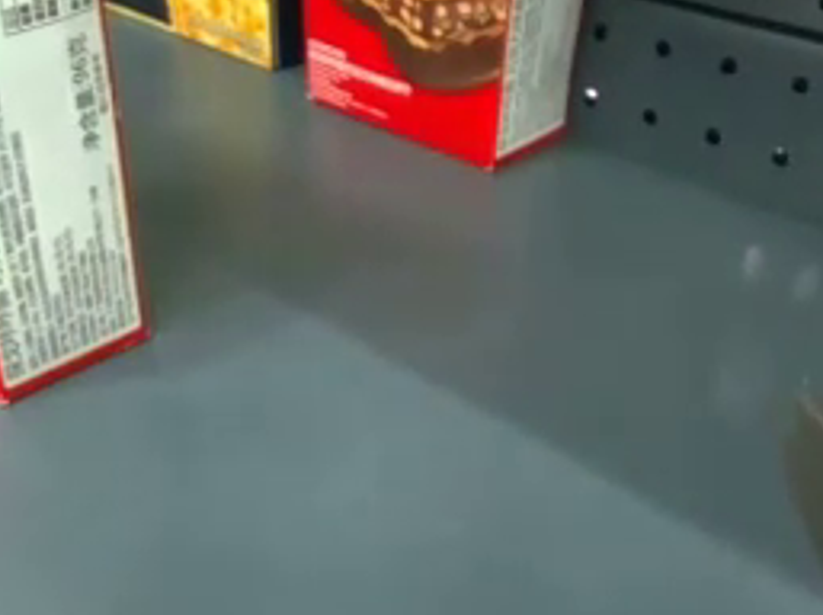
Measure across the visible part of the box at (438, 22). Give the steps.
Physical size ≈ 10.9 cm
Edge pixels: (305, 22), (578, 22)
Apparent size = 578 − 305 = 273 px
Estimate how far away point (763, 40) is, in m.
0.36
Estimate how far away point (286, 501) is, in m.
0.27
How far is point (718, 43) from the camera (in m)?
0.37
